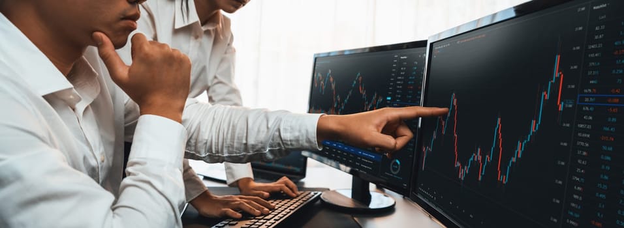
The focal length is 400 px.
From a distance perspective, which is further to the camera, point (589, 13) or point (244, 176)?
point (244, 176)

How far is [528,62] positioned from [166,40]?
0.92 meters

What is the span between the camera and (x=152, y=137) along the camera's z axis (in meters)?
0.63

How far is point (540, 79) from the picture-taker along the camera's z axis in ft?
1.63

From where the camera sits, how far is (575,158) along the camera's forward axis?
44 centimetres

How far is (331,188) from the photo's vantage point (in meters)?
1.29

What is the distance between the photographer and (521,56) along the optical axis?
54cm

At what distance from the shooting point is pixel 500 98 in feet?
1.86

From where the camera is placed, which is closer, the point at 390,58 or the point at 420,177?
the point at 420,177

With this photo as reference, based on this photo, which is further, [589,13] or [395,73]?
[395,73]

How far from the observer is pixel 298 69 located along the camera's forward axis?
89.3 inches

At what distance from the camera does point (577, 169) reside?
1.42 feet

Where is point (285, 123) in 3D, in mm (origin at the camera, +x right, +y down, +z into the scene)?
(-58, 21, 885)

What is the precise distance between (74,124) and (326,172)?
3.31 feet

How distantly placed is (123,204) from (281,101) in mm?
1722

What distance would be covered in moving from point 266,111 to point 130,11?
0.37 meters

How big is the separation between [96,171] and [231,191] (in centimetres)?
51

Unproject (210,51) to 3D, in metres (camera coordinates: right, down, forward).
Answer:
(-0.32, -0.20, 1.29)

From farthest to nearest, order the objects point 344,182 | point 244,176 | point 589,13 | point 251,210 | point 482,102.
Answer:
point 344,182 → point 244,176 → point 251,210 → point 482,102 → point 589,13

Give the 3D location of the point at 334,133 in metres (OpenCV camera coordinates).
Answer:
(0.05, 0.04, 0.83)

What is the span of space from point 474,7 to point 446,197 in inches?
84.0

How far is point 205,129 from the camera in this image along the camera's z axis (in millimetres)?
959

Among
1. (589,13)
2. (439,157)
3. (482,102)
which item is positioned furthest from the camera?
(439,157)
